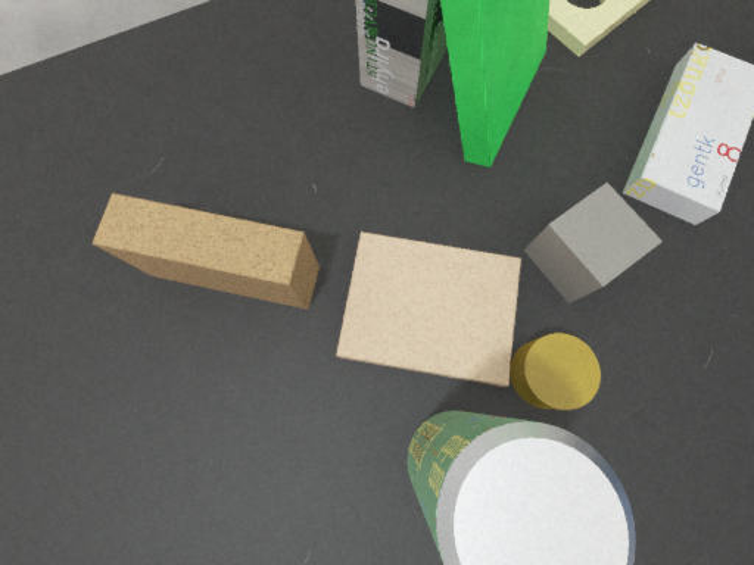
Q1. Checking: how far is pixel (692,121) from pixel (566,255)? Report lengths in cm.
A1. 13.0 cm

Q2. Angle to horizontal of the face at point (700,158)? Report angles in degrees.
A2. 0°

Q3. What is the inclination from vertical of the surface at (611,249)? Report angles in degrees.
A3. 90°

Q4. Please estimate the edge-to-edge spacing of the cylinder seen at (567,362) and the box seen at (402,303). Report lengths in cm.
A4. 0.4 cm

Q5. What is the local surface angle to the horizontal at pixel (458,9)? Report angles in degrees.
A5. 90°

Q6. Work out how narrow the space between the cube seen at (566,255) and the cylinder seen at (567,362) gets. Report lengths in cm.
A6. 2.6 cm

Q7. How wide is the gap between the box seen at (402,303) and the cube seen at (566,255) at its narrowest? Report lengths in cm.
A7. 1.1 cm

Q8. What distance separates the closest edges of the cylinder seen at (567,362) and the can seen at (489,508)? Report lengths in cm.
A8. 2.5 cm

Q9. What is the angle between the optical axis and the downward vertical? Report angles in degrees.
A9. 15°

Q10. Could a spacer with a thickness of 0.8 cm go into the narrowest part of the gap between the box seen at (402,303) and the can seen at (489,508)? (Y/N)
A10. Y

